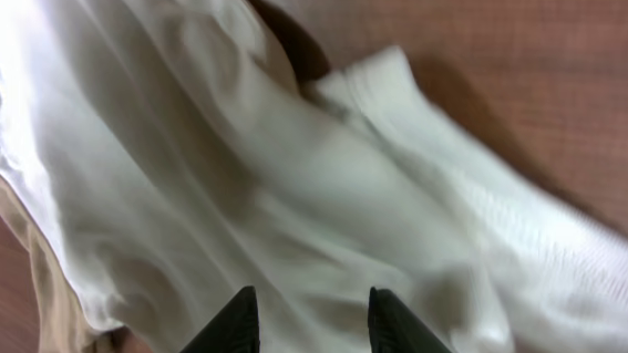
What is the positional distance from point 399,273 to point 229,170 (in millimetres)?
70

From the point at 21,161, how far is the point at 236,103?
15.1cm

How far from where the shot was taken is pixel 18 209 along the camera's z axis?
8.48 inches

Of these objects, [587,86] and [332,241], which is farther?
[332,241]

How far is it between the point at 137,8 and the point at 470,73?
12.0 centimetres

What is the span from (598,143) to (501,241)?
34mm

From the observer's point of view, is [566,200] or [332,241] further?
[332,241]

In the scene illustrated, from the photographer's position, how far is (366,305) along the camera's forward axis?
0.12m

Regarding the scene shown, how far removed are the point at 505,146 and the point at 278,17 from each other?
77mm

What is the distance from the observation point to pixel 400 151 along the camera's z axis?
0.345 ft

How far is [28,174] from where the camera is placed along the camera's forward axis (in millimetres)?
195

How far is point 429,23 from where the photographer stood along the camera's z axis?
0.09 m

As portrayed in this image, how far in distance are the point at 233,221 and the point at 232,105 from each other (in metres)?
0.04

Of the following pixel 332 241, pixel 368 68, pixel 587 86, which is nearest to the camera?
pixel 587 86

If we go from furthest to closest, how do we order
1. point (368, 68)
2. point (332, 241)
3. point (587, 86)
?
1. point (332, 241)
2. point (368, 68)
3. point (587, 86)

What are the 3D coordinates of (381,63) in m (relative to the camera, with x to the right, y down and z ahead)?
(0.019, -0.032, 0.100)

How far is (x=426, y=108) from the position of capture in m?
0.10

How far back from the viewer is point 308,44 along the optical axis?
0.362 feet

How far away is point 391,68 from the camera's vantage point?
0.322 ft

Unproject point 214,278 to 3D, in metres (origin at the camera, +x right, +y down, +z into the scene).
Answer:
(-0.042, 0.043, 0.152)

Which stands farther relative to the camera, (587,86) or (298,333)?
(298,333)

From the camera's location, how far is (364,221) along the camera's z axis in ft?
0.38

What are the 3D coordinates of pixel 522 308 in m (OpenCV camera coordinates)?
(0.060, 0.038, 0.102)
